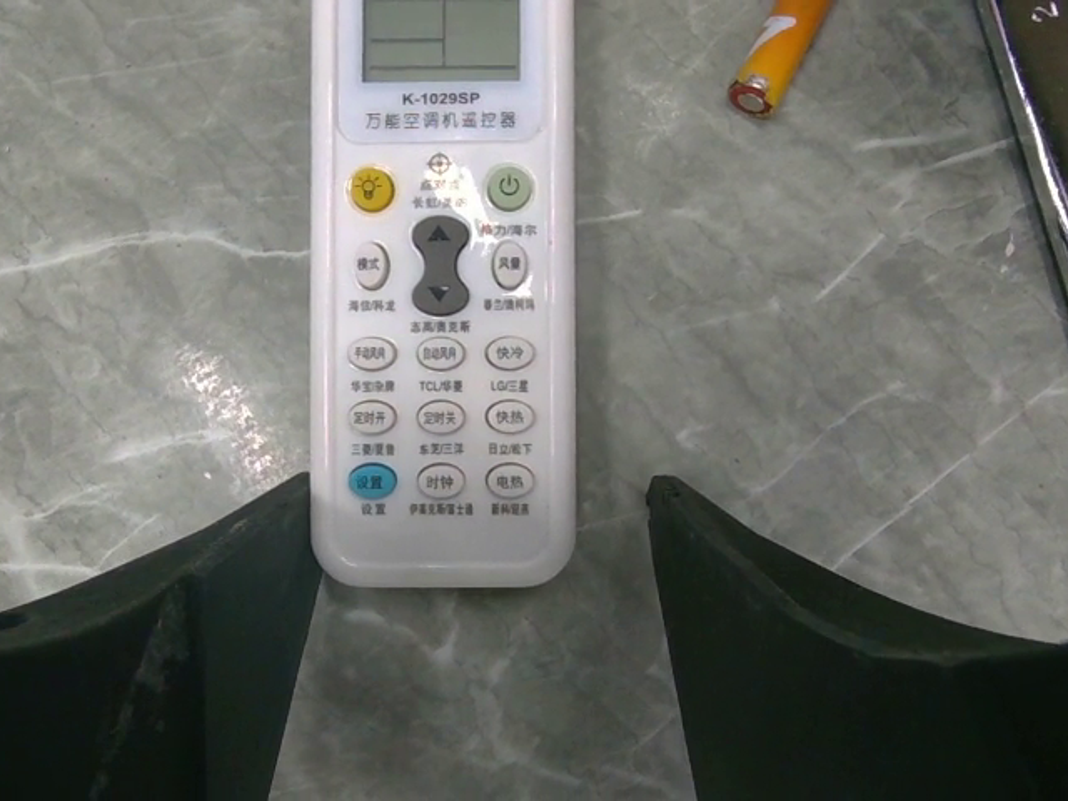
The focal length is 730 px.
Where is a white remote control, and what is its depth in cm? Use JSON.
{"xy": [443, 74], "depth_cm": 13.2}
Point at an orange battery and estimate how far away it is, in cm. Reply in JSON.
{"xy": [761, 79], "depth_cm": 14.5}
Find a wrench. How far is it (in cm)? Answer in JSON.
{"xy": [1042, 40], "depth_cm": 14.9}
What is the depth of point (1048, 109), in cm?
14.9
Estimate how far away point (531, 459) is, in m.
0.13
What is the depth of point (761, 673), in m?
0.08
